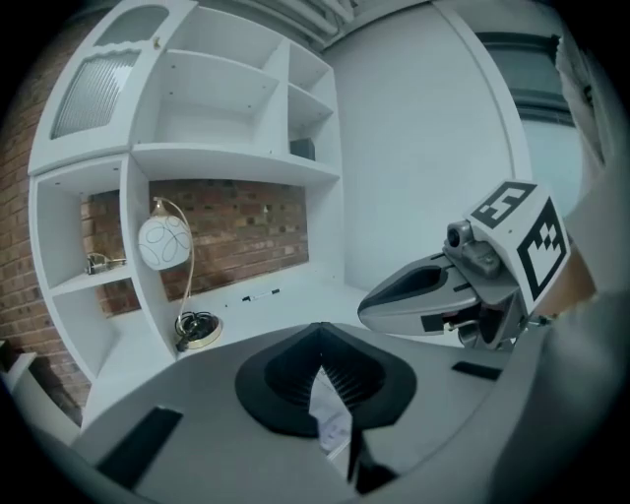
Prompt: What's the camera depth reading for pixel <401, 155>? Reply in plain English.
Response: The camera depth at pixel <401, 155> is 57.6 cm.

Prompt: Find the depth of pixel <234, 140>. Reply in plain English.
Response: The camera is separated from pixel <234, 140> by 48.1 cm.

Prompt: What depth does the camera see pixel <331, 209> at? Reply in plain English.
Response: The picture puts pixel <331, 209> at a depth of 67.9 cm.

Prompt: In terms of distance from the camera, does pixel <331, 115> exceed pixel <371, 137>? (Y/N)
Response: N

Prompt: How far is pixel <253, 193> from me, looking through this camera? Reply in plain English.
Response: Pixel <253, 193> appears at a camera distance of 63.8 cm.

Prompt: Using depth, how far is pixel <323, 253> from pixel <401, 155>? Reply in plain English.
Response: Pixel <323, 253> and pixel <401, 155> are 61.9 cm apart.

